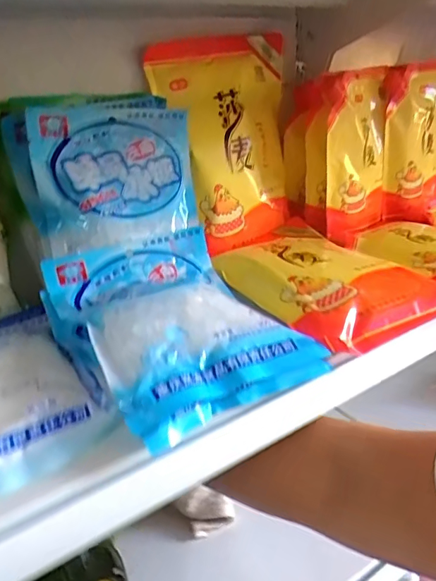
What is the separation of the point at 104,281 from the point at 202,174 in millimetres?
201

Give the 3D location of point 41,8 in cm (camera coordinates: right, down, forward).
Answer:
(-23.5, -37.5, 61.5)

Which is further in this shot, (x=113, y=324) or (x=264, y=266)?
(x=264, y=266)

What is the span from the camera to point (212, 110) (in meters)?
0.56

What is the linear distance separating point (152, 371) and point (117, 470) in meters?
0.06

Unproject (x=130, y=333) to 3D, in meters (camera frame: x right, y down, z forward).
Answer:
(-0.064, 0.032, 0.337)

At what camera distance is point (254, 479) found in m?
0.35

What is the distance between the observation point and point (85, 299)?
1.356 feet

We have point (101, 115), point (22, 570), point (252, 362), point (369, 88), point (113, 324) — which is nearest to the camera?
point (22, 570)

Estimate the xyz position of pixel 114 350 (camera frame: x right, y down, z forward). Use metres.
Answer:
(-0.072, 0.042, 0.323)

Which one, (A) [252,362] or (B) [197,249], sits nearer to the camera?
(A) [252,362]

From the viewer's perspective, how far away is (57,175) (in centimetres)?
43.3

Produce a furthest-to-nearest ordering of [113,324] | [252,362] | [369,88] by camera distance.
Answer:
[369,88]
[113,324]
[252,362]

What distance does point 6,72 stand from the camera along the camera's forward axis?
0.70 metres

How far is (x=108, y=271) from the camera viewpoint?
1.428 ft

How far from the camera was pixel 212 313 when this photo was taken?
1.176 feet

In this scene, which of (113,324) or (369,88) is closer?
(113,324)

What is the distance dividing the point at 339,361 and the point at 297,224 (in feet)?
0.98

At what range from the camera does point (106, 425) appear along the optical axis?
0.29 meters

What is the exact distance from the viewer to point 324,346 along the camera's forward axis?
13.45 inches

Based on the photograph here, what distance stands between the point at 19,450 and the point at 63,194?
24.3 centimetres

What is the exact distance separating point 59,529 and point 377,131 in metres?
0.61

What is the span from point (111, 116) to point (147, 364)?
27.5 cm
